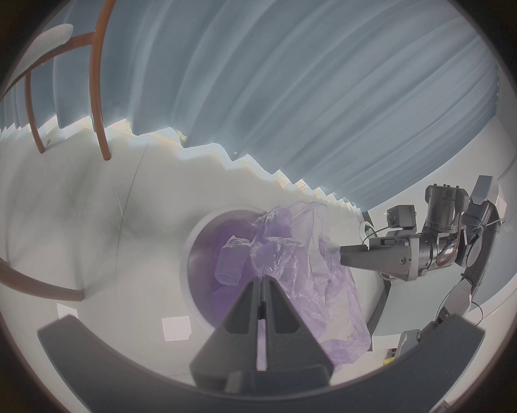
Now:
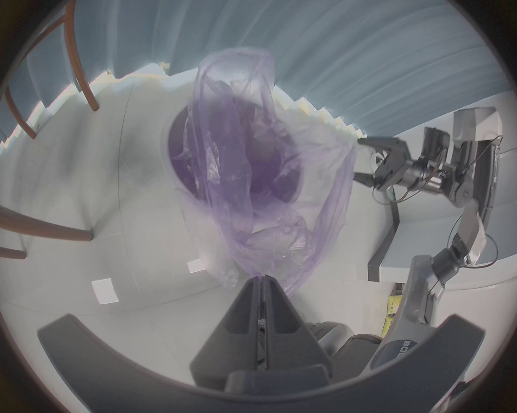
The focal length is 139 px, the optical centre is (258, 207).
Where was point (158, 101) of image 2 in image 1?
[169, 170]
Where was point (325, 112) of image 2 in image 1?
[319, 191]
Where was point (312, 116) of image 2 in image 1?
[307, 194]
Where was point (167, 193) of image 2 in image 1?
[166, 275]
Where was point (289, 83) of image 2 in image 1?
[291, 167]
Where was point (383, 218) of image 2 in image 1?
[374, 285]
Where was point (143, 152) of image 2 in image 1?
[147, 225]
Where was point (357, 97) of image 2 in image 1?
[350, 176]
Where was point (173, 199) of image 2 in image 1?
[171, 281]
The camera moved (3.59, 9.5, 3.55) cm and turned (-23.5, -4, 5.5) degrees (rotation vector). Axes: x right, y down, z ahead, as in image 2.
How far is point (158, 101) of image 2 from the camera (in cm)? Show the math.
In image 1: (169, 170)
Lens distortion: too large to triangulate
Estimated depth ≈ 33.8 cm
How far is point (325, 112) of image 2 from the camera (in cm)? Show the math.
In image 1: (319, 191)
Lens distortion: too large to triangulate
Estimated depth ≈ 78.6 cm
